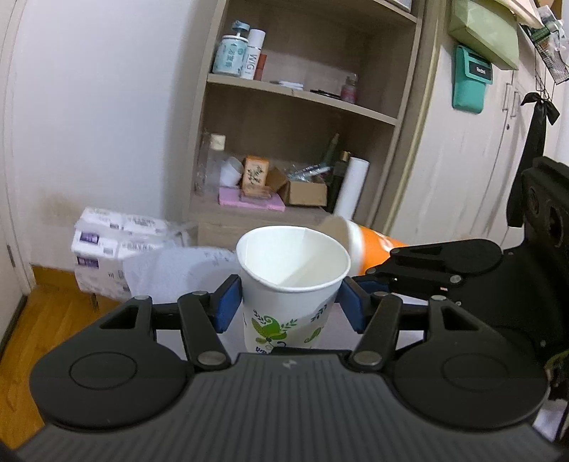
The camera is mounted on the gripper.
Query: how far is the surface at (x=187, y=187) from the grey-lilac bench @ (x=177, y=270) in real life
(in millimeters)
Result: approx. 328 mm
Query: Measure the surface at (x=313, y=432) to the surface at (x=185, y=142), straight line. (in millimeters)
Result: approx. 885 mm
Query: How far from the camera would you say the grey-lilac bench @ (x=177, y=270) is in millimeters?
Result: approx. 261 mm
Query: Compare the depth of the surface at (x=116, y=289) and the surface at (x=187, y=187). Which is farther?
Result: the surface at (x=116, y=289)
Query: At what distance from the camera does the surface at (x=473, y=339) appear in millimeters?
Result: approx. 57 mm
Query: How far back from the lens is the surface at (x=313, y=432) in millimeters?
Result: approx. 37 mm
